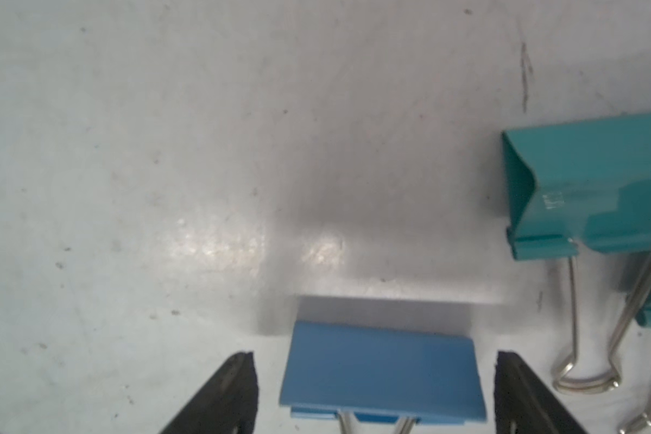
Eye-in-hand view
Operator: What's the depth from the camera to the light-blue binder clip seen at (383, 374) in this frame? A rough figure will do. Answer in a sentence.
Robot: Along the camera's viewing axis, the light-blue binder clip seen at (383, 374) is 0.09 meters out.
